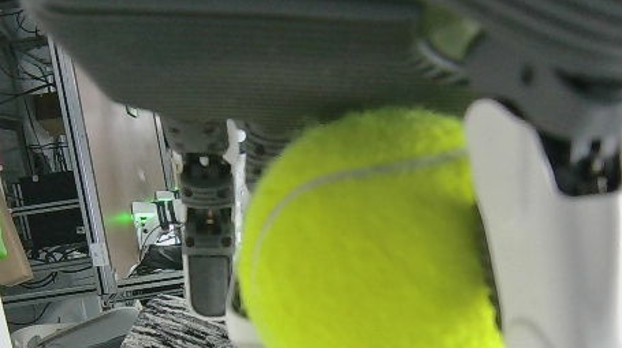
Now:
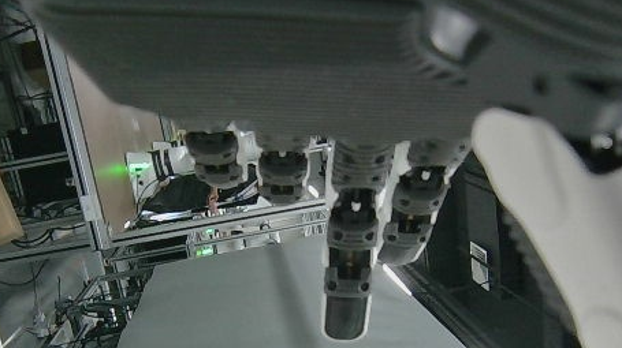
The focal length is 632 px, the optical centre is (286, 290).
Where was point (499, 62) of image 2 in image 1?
on the gripper
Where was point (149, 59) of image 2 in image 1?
on the gripper
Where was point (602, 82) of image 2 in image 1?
on the gripper
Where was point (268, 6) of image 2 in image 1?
on the gripper
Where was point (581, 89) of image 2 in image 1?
on the gripper
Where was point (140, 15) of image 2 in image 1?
on the gripper
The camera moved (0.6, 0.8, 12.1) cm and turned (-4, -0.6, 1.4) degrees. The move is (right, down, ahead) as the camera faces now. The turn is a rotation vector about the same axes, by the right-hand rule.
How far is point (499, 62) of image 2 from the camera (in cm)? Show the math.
Same point in image 1: it moves with the camera, so can't triangulate
Depth by eye ≈ 8.5 cm
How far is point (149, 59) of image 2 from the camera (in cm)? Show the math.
Same point in image 1: it moves with the camera, so can't triangulate
Depth by eye ≈ 9.8 cm
